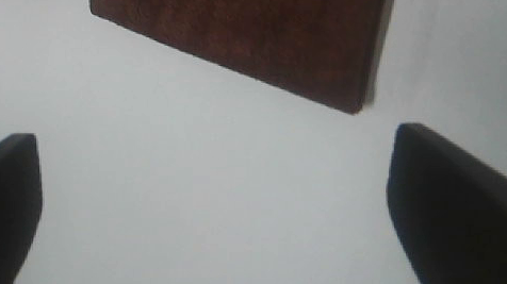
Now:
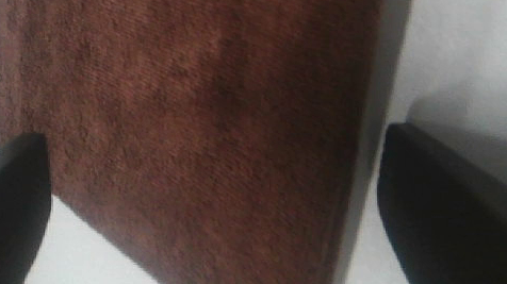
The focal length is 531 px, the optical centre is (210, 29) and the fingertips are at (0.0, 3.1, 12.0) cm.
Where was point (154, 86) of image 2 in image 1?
out of view
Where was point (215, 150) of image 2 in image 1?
out of view
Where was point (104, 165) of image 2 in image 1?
[207, 7]
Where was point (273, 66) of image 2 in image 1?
out of view
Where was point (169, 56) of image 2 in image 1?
out of view
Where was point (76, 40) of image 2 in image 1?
out of view
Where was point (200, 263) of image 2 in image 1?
[285, 50]
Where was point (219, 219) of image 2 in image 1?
[299, 17]
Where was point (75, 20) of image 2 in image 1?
out of view
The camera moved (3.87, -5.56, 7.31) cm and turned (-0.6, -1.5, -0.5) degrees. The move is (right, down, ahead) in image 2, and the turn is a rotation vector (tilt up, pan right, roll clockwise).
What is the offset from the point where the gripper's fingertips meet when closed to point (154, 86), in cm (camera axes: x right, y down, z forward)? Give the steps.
Same point in image 1: out of view, so can't triangulate
Depth by eye ≈ 15.1 cm
Right of the camera = (x - centre x) · depth / focal length = (154 - 210) · 15.1 / 531 = -1.6 cm
Down from the camera = (y - centre y) · depth / focal length = (86 - 29) · 15.1 / 531 = 1.6 cm
From the fingertips = (right, down, depth) - fingertips = (-1.6, 1.6, 15.1) - (0.0, 3.1, 12.0) = (-1.6, -1.5, 3.1) cm
Between the fingers? no
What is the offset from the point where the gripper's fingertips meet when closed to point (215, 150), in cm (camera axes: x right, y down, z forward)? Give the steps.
Same point in image 1: out of view, so can't triangulate
Depth by eye ≈ 13.7 cm
Right of the camera = (x - centre x) · depth / focal length = (215 - 210) · 13.7 / 531 = 0.1 cm
Down from the camera = (y - centre y) · depth / focal length = (150 - 29) · 13.7 / 531 = 3.1 cm
From the fingertips = (right, down, depth) - fingertips = (0.1, 3.1, 13.7) - (0.0, 3.1, 12.0) = (0.1, 0.0, 1.7) cm
Between the fingers? no
